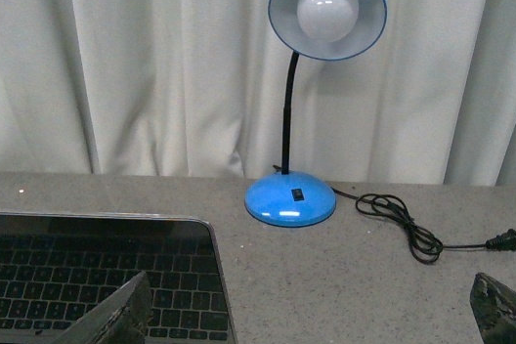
**Which way and how far, horizontally and vertically, to line the fingers up with the blue lamp at (315, 15)? (Unit: m) Answer in JSON. Positive means left and down.**
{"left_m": -0.033, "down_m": -0.034}

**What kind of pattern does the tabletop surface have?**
Fine speckles

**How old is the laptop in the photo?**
The photo can't show how old the laptop is.

**what's the forward distance to the blue lamp at (315, 15) from the fingertips along the tool axis
(Unit: m) Answer in JSON.**
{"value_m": 0.330}

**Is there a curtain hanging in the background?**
Yes, there is.

